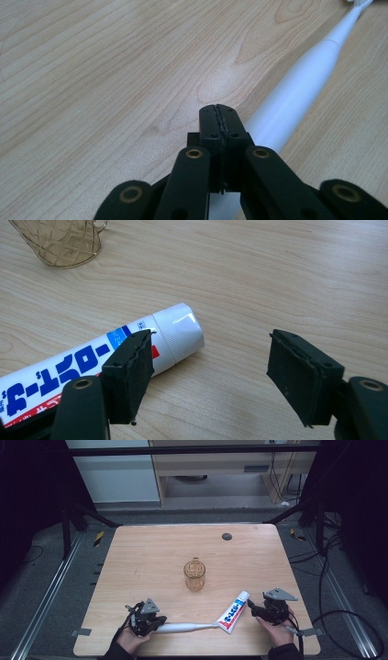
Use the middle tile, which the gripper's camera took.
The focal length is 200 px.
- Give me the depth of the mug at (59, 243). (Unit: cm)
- about 20.6 cm
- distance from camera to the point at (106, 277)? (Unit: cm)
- about 21.4 cm
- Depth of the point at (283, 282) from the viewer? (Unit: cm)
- about 20.5 cm
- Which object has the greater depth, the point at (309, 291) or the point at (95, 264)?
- the point at (95, 264)
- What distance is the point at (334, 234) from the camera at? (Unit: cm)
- about 25.5 cm
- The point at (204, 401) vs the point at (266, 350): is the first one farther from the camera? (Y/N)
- N
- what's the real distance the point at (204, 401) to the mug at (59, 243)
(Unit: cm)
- about 21.5 cm
